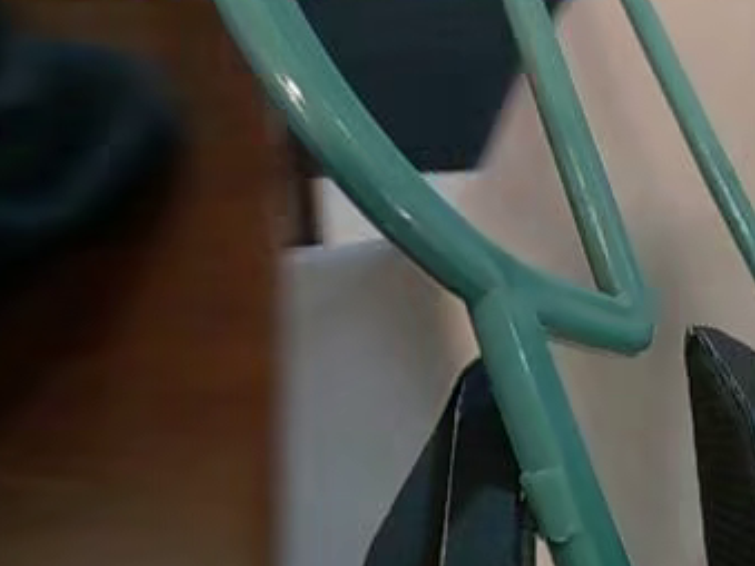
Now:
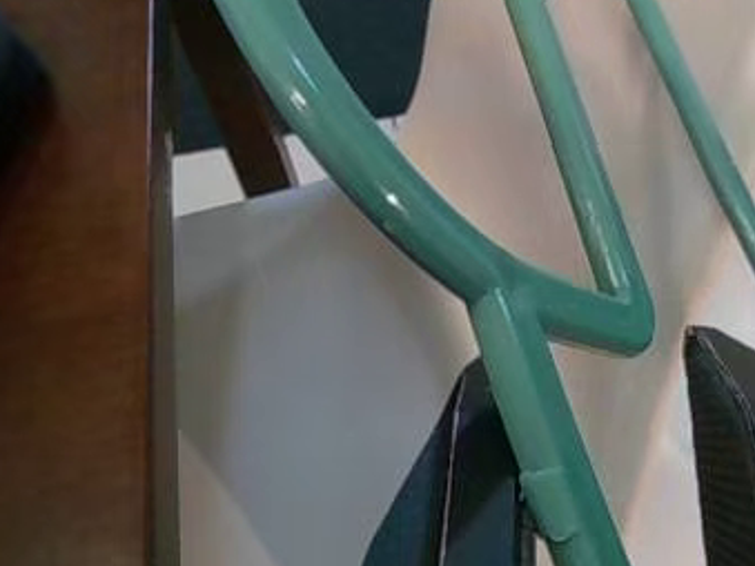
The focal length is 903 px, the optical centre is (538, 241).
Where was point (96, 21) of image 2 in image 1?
[229, 90]
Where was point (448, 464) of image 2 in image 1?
on the gripper
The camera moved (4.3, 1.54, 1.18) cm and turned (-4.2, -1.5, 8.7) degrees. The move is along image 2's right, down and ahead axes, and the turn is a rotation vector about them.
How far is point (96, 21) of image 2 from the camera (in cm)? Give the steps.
Match in image 1: (229, 90)
Lens distortion: small
Without the rotation = (229, 90) rotated by (4.2, 1.5, -8.7) degrees = (227, 70)
Shift in x = 227 - 96 = 131 px
Pixels from centre = 227 - 538 = -311 px
Depth = (focal length × move right - pixels from centre × move ahead) / shift = (903 × 4.3 - (-311) × 1.18) / 131 = (3882.9 - (-366.98)) / 131 = 4249.88 / 131 = 32.4 cm
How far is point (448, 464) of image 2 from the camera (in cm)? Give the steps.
Match in image 1: it moves with the camera, so can't triangulate
Depth by eye ≈ 8.2 cm
